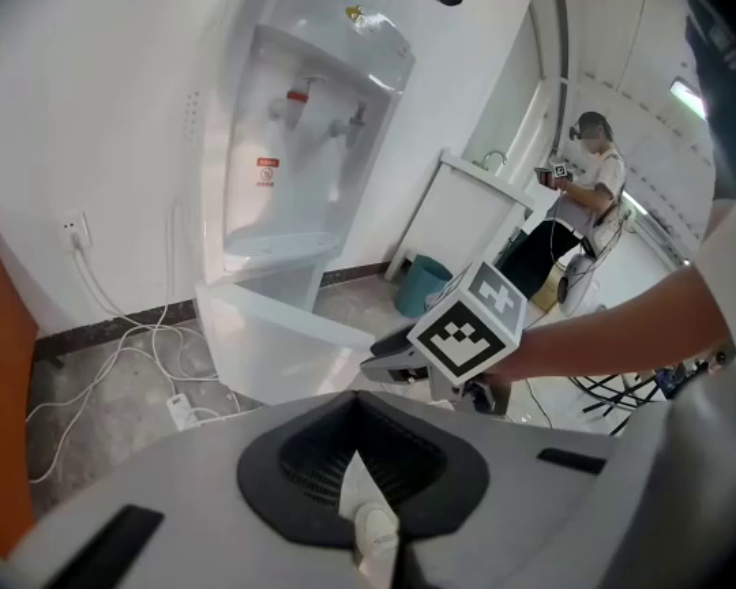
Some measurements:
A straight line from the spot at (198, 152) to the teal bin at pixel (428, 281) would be 93.5 centimetres long.
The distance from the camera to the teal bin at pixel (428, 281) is 96.0 centimetres.
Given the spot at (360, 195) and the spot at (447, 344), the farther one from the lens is the spot at (360, 195).
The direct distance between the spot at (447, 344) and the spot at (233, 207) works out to 32.2 centimetres.
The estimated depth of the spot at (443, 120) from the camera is 75.0 centimetres.
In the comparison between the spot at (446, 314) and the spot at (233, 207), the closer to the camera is the spot at (446, 314).
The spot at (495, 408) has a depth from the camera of 20.2 centimetres.
